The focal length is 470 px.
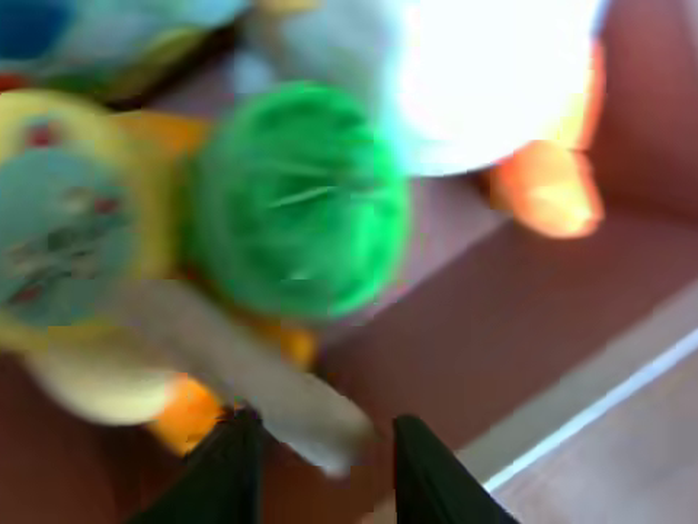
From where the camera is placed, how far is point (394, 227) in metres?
0.110

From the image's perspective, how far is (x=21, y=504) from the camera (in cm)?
10.7

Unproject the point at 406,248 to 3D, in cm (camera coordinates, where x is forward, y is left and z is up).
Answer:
(18.7, -2.2, 0.5)

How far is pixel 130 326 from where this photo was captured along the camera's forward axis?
0.341 ft

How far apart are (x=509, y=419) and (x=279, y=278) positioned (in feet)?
0.247

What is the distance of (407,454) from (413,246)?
11.8 centimetres

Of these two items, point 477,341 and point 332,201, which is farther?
point 477,341

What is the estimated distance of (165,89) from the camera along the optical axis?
0.481ft

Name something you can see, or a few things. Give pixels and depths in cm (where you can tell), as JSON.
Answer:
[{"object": "green ball", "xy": [295, 197], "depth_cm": 9.9}, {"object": "pale strip", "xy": [249, 370], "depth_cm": 10.0}, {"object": "yellow toy", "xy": [35, 219], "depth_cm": 9.7}, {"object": "white toy", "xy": [487, 73], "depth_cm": 10.8}, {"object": "container", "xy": [655, 370]}]

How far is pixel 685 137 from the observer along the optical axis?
4.90 inches

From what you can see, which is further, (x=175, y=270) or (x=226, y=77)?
(x=226, y=77)

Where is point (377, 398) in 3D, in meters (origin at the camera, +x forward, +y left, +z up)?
(0.160, -0.009, -0.046)

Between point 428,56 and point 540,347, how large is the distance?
0.289 feet

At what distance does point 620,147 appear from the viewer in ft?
0.477

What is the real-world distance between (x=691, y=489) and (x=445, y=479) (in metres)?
0.308

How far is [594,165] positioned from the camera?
6.28 inches

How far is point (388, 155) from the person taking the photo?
0.106 meters

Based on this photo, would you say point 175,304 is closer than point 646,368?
Yes
